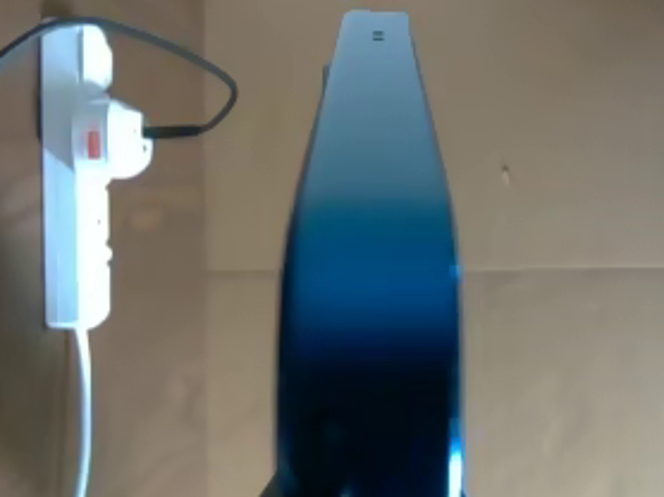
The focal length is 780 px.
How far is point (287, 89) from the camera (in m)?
0.953
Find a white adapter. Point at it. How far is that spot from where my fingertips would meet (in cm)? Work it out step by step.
Where the fingertips would meet: at (367, 492), depth ~ 9.5 cm
White adapter: at (96, 149), depth ~ 49.5 cm
Ahead = object depth - fingertip depth = 49.5 - 9.5 = 40.0 cm
Right of the fingertips ~ -17.7 cm
Down from the fingertips ~ -7.7 cm
Total distance = sqrt(ahead**2 + right**2 + down**2) = sqrt(40.0**2 + (-17.7)**2 + (-7.7)**2) = 44.4 cm
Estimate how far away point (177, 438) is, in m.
0.842
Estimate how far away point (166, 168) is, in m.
0.799
